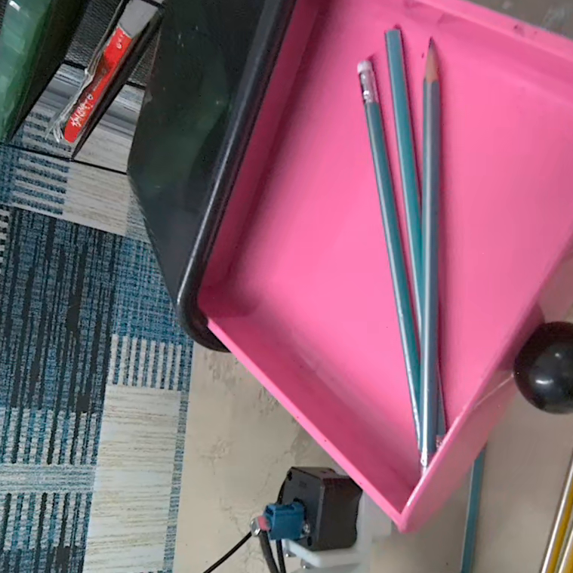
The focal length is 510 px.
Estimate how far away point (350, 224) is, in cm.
25.8
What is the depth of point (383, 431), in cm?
24.6
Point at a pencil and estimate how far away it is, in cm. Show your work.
Pixel: (364, 69)
Opposite edges: (364, 60), (422, 423)
Size in pixels = sqrt((422 - 364)^2 + (423 - 60)^2) = 368 px
True size ≈ 16.1 cm
Distance from the camera = focal length * true size / size in pixels = 510 * 16.1 / 368 = 22.3 cm
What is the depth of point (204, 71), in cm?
26.6
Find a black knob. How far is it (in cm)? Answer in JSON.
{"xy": [560, 368], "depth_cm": 17.4}
